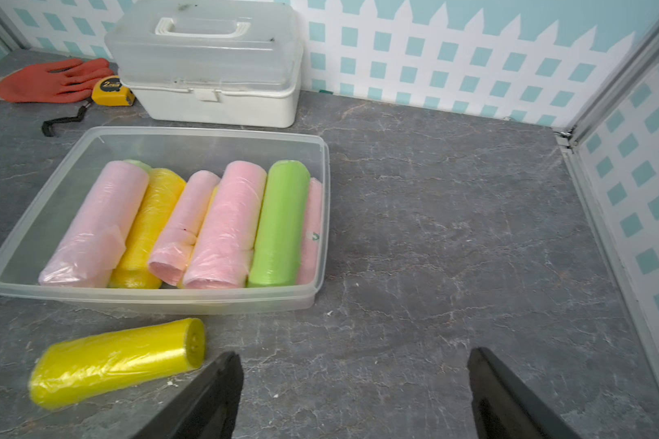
A gripper closing on the green roll at 281,222 needs an opening of about 4.7 cm.
The length of the green roll at 281,222 is about 14.1 cm.
The longest side of the pink roll at 91,248 is approximately 13.5 cm.
Between the yellow roll at 83,368 and the storage box at 186,151, the greater distance from the camera belongs to the storage box.
